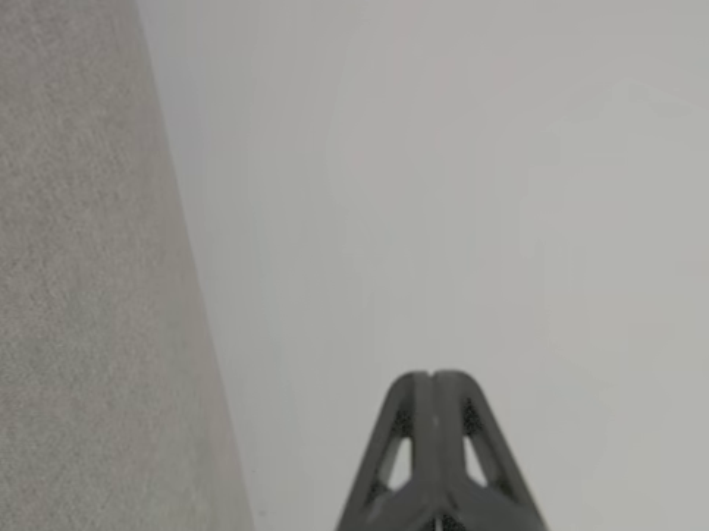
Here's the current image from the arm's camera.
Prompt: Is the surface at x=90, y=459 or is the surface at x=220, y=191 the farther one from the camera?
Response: the surface at x=220, y=191

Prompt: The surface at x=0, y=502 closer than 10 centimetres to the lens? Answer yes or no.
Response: no

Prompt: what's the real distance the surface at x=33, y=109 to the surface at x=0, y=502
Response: 13.0 centimetres

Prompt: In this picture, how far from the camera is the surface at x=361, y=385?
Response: 70.8 centimetres

